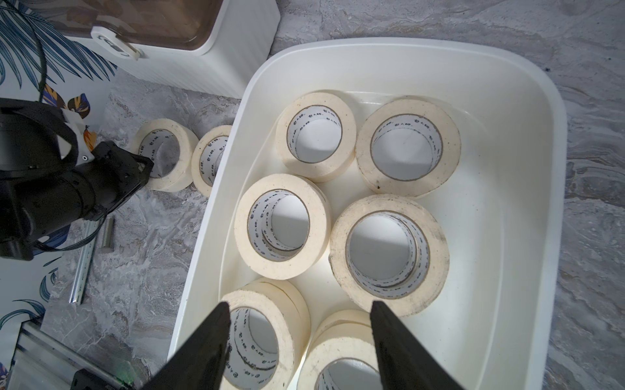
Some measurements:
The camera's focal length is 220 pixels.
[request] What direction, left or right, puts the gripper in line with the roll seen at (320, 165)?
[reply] Right
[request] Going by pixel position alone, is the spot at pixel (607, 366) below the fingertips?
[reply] Yes
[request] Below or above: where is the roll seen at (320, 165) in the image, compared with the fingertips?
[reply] Above
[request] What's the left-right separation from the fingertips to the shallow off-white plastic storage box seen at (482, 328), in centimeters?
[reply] Right 18.7 centimeters
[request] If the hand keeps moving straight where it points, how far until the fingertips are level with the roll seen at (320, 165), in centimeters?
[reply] About 22.0 centimeters
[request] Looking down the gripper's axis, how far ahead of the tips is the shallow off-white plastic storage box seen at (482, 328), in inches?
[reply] About 3.3 inches
